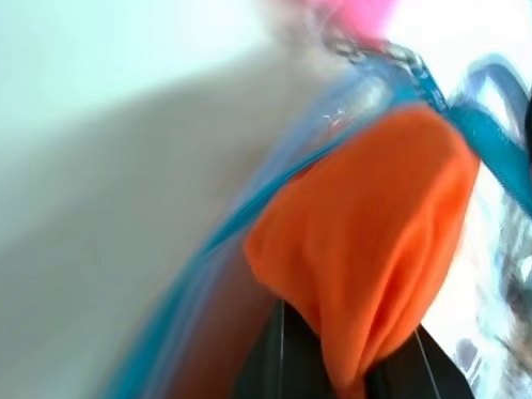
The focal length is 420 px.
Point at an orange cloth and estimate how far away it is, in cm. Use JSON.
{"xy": [353, 243], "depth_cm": 6.6}
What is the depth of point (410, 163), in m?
0.072
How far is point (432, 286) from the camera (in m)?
0.069
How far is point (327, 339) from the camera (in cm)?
6.3
